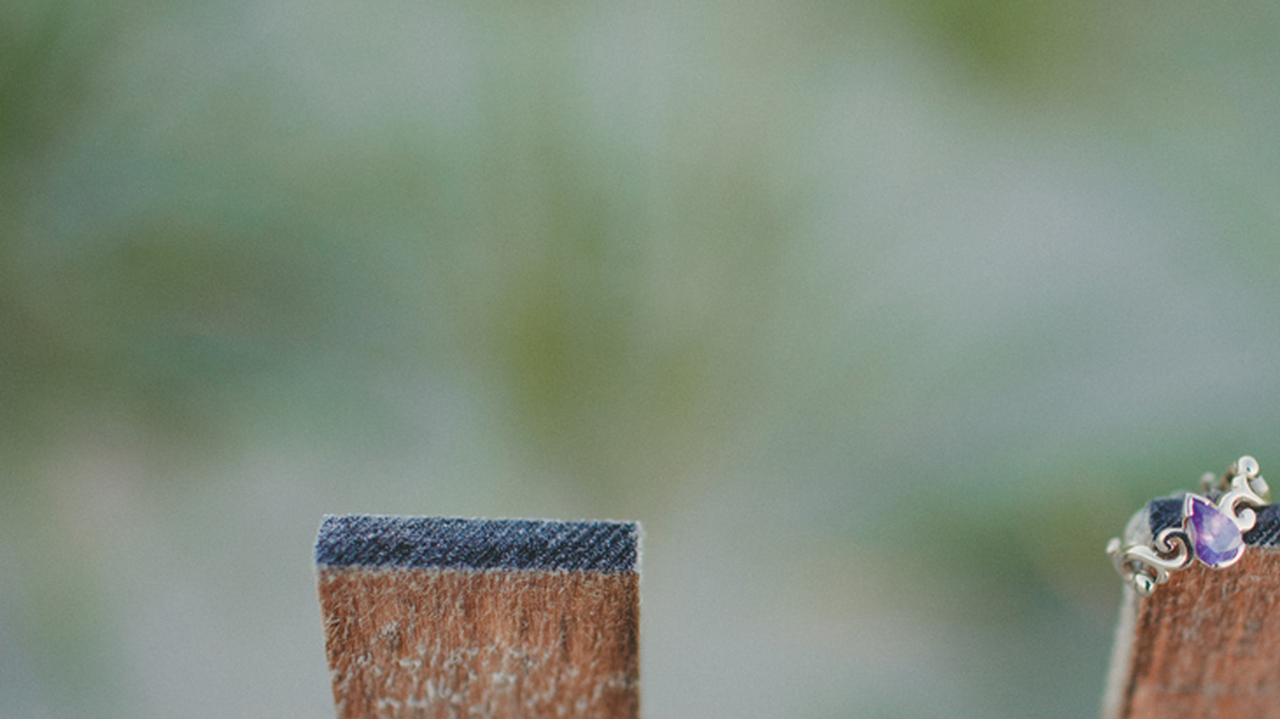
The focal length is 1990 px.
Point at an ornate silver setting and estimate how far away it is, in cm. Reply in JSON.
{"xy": [1198, 529], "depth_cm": 23.3}
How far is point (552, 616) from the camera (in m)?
0.24
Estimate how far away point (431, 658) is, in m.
0.24
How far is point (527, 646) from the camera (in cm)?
23.9
